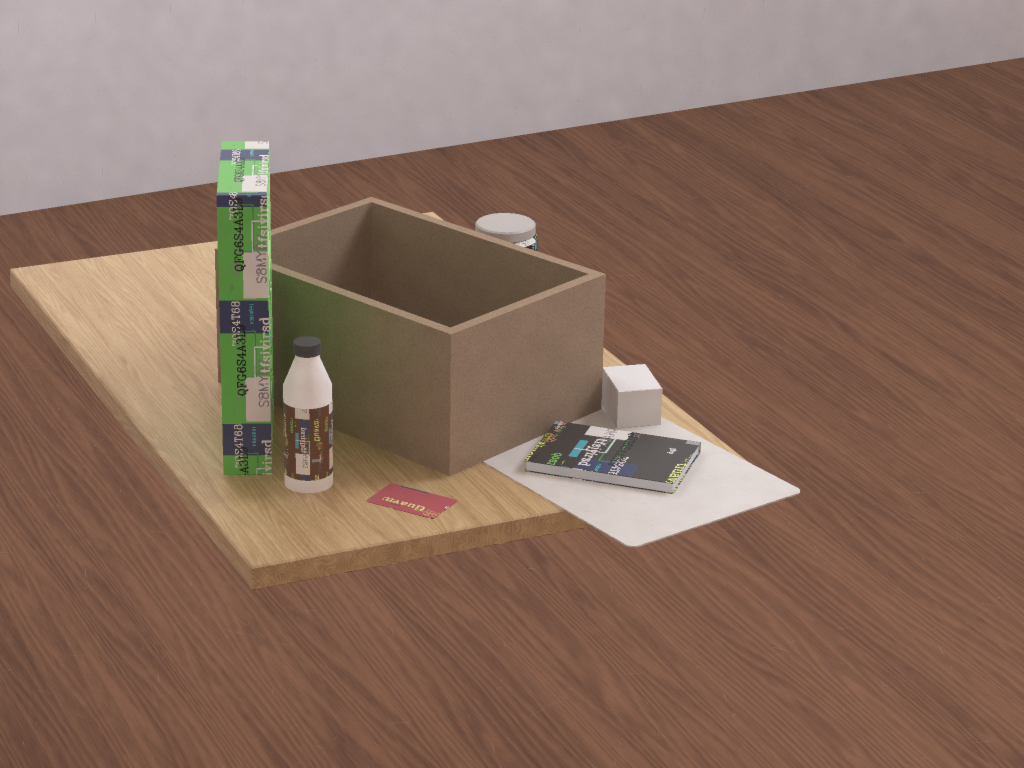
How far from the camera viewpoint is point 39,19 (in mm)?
5890

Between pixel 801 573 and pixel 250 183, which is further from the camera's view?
pixel 801 573

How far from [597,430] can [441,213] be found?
2938mm

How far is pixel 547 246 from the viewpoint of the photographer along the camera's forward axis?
588.9cm

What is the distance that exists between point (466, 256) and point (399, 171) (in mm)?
3028

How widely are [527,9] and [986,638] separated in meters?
2.607

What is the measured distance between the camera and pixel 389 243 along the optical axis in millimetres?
3408

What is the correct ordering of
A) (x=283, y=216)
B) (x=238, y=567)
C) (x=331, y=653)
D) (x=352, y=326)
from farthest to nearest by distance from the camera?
1. (x=283, y=216)
2. (x=331, y=653)
3. (x=352, y=326)
4. (x=238, y=567)

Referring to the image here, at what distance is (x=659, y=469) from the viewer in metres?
3.077

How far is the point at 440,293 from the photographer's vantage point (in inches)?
132.74

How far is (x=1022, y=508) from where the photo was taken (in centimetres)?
474.1

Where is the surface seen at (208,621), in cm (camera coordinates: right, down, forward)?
(-47.2, 36.9, 431.2)

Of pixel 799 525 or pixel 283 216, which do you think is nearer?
pixel 799 525

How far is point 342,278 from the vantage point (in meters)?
3.408

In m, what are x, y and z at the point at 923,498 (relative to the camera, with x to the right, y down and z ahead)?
(0.707, 0.197, 4.770)

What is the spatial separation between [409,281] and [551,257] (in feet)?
0.777

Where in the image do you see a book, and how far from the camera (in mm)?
(613, 457), 3105 mm

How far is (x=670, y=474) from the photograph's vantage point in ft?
10.059

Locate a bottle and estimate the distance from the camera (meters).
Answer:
(307, 420), 3.006 meters
